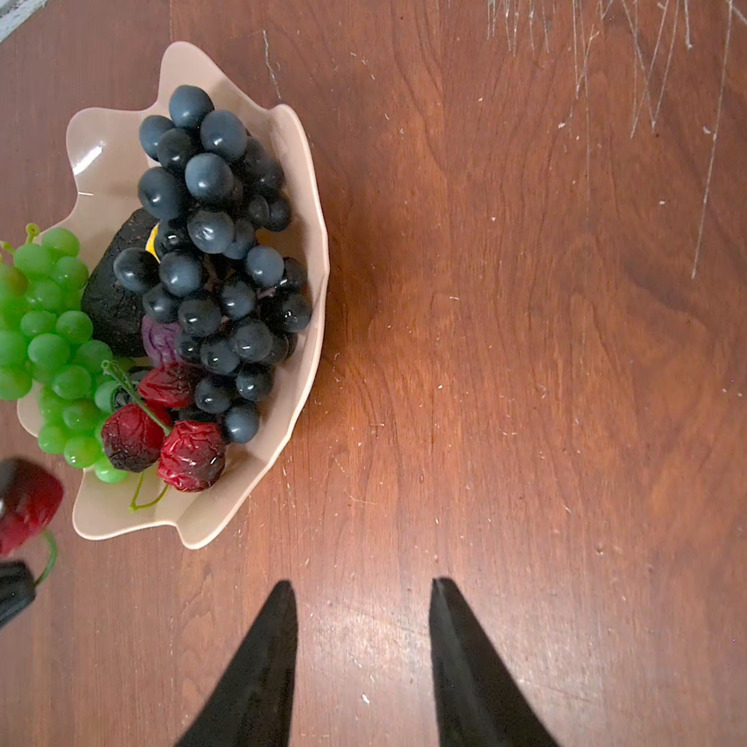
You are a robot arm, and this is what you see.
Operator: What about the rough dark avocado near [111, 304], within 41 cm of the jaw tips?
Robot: Yep
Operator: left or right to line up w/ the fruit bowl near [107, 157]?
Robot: Left
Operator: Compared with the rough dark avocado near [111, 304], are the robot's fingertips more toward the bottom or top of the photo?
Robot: Bottom
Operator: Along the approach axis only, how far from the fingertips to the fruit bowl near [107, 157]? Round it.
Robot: 10 in
